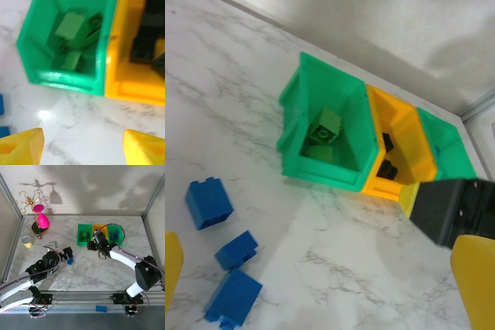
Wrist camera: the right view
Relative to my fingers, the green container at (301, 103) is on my left.
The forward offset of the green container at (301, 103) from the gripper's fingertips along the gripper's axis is 26.0 cm.
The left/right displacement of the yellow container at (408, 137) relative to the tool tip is 16.1 cm to the right.
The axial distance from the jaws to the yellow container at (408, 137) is 37.8 cm.
